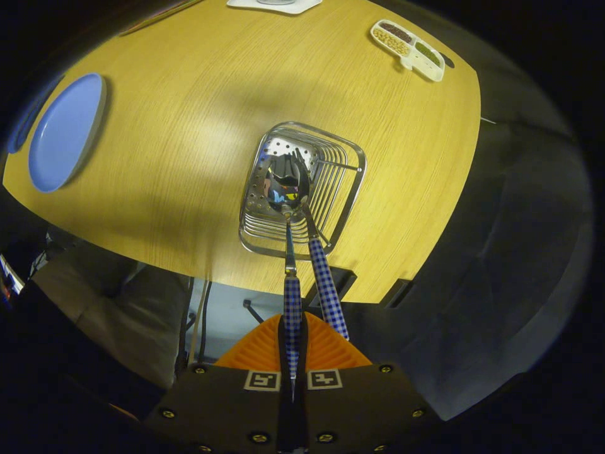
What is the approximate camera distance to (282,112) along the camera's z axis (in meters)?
0.190

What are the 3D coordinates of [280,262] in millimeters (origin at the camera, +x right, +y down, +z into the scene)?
(-29, 53, 258)

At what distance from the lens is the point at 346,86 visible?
0.187 metres

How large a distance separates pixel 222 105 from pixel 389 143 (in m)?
0.214

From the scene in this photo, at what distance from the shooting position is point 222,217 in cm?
22.1

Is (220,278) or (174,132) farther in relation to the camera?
(220,278)

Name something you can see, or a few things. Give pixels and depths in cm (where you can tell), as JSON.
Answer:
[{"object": "spoon", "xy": [291, 296]}, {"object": "wire cutlery holder", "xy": [343, 190]}, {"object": "wooden table", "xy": [188, 164], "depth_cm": 18.8}, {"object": "blue plate", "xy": [65, 131]}, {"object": "fork", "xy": [322, 278]}]

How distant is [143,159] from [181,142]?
0.055 m

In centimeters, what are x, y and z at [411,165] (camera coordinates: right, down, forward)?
(16.0, -10.3, 25.3)

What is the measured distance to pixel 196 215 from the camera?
0.688 ft

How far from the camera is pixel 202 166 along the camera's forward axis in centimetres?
19.4

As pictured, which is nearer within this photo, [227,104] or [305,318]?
[305,318]

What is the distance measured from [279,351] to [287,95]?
263mm

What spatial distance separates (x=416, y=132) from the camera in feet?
0.763

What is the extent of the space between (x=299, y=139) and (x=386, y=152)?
0.123m

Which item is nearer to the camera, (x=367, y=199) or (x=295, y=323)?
(x=295, y=323)

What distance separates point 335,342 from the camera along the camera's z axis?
0.096 meters

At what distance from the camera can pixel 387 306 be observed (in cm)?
33.8
